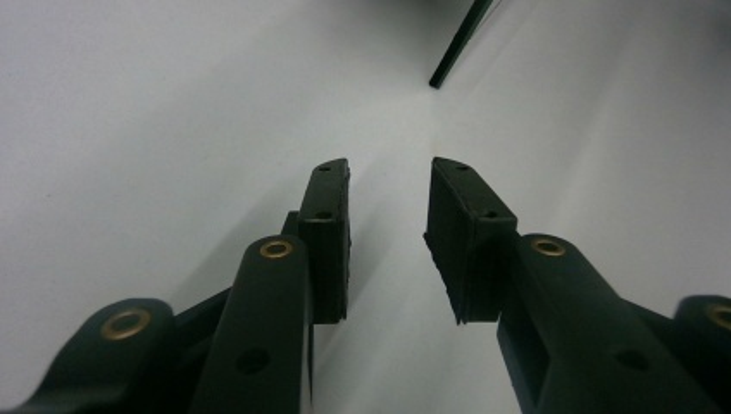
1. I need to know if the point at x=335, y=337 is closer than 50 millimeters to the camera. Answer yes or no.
no
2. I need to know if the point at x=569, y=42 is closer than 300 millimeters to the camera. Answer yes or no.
yes
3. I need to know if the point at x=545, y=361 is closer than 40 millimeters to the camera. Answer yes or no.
no
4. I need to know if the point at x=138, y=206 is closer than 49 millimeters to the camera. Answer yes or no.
no
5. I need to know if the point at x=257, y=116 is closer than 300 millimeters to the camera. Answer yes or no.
yes
